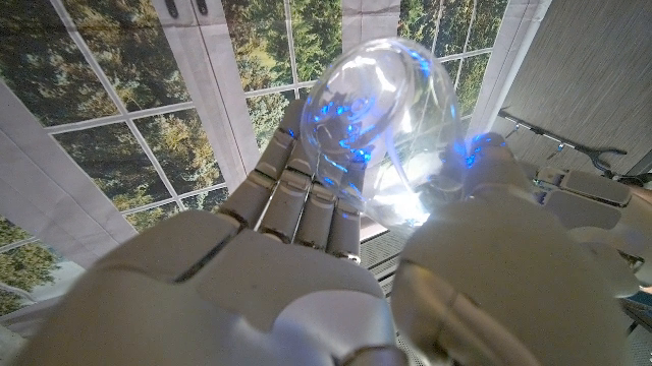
Could you estimate how far the spray bottle at <392, 132> is from the camera? Tell me briefly.
Answer: That's 11.4 cm.
Is the camera closer to the point at <164, 168> than to the point at <214, 315>? Write 1 for yes and 0 for no.
Answer: 0
Determine whether the point at <569, 147> or the point at <347, 26> is closer to the camera. Tell me briefly.
Answer: The point at <347, 26>.
Tell me the distance from the camera to the point at <412, 138>. Tell me briefly.
Answer: Around 11.4 cm.
which is deeper the point at <61, 76> or the point at <274, 160>
Tell me briefly.
Answer: The point at <61, 76>, by depth.
